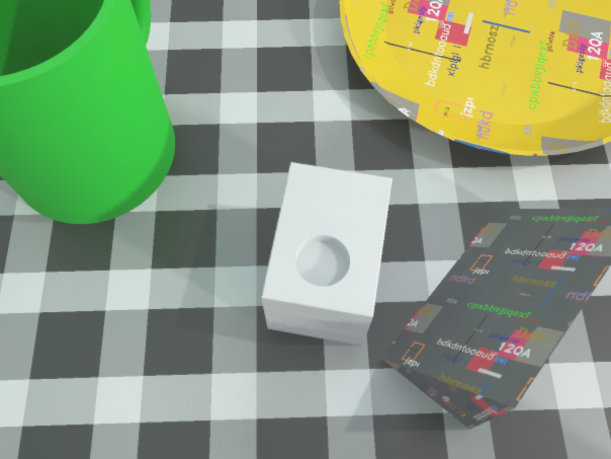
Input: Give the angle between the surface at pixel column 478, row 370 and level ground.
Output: 54°
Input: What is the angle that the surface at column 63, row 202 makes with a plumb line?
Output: 1°
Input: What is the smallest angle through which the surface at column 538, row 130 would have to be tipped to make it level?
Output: 22°
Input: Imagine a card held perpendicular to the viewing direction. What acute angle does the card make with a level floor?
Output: 24°
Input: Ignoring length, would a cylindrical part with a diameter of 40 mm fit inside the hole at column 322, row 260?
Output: no
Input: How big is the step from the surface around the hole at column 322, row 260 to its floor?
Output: 6 mm
